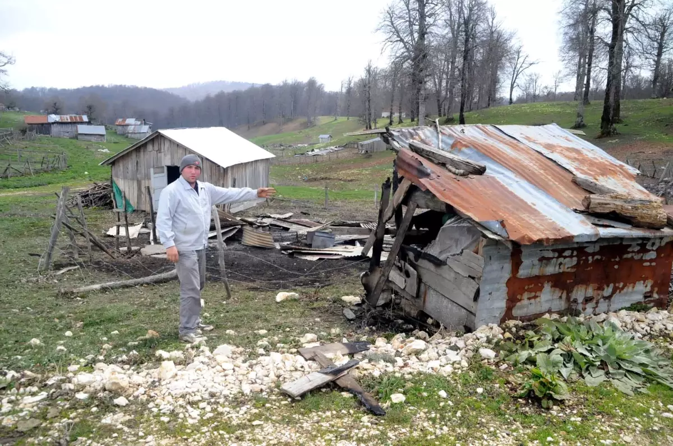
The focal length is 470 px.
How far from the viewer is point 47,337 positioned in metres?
5.68

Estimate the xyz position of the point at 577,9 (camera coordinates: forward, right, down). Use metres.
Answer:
(30.59, 15.70, -13.91)

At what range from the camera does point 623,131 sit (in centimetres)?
2905

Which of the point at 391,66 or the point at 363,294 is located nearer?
the point at 363,294

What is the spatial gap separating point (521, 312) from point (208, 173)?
14.4 meters

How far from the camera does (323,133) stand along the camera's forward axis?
238 feet

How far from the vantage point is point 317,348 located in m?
5.20

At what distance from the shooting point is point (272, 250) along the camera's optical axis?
40.9 feet

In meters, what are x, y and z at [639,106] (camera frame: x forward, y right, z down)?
(38.12, 24.62, -9.50)

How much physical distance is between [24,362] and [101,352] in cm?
70

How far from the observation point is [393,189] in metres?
7.95

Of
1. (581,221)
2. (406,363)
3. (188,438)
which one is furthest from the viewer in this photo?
(581,221)

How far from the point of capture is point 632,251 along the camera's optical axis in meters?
6.25

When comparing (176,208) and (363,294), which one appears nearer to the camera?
(176,208)

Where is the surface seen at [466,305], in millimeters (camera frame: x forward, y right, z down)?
(5746, 1589, 1006)

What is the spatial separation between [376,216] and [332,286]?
866 cm

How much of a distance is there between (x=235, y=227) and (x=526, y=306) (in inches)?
368

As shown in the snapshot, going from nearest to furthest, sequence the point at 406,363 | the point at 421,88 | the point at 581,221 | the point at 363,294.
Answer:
the point at 406,363 < the point at 581,221 < the point at 363,294 < the point at 421,88

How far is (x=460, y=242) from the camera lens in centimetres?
601

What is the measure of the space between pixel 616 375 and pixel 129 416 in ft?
14.6

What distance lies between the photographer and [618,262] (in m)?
6.20

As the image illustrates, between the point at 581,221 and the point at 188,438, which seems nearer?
the point at 188,438

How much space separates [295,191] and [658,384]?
21.7 meters
